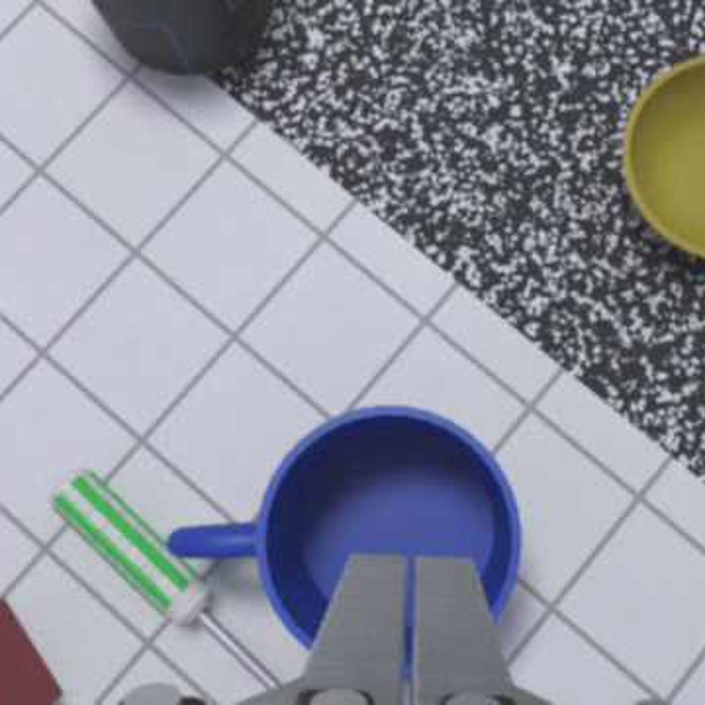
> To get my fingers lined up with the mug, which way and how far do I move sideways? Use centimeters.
Left: 1.9 cm
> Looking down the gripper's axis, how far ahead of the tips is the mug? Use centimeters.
Roughly 21.9 cm
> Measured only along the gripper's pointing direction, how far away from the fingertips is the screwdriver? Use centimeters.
Roughly 20.0 cm
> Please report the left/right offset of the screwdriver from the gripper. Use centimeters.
Left: 10.3 cm
